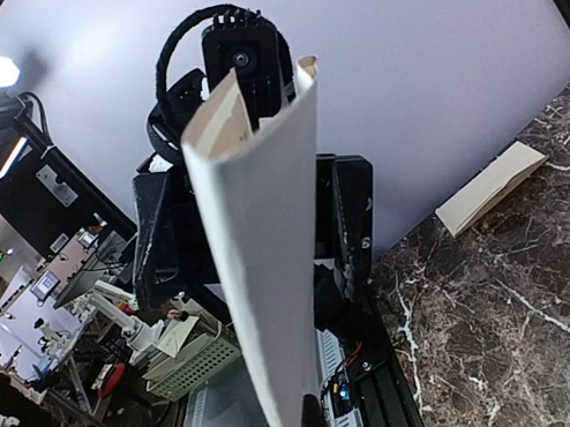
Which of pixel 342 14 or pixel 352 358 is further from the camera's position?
pixel 342 14

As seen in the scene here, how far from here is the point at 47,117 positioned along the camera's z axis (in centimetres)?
68.4

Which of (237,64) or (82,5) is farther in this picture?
(82,5)

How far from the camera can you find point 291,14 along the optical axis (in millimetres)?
642

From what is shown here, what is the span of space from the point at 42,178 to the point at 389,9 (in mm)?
830

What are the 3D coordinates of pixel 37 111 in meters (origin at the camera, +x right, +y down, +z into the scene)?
(-0.503, -0.205, 0.677)

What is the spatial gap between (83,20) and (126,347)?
3049mm

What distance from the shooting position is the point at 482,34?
658mm

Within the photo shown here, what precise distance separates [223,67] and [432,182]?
0.662 m

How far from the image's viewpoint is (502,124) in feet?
2.363

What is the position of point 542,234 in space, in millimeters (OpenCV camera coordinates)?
(361, 31, 473)

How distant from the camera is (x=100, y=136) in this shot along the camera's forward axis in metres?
0.705

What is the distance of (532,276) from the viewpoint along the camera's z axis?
1.454 ft

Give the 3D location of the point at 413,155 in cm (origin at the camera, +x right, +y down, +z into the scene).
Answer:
(25.0, -11.3, 73.7)

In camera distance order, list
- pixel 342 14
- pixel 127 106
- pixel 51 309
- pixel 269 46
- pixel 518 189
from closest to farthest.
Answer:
pixel 269 46 → pixel 518 189 → pixel 342 14 → pixel 127 106 → pixel 51 309

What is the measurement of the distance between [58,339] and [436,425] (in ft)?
12.862

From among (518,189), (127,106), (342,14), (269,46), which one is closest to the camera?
(269,46)

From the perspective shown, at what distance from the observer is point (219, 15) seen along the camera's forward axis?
0.175 m

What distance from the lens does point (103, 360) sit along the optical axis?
3297 mm

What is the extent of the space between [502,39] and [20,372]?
3.779m

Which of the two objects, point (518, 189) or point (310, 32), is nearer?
point (518, 189)

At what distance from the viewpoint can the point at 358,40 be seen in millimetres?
662

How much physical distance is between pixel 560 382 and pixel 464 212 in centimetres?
37.7
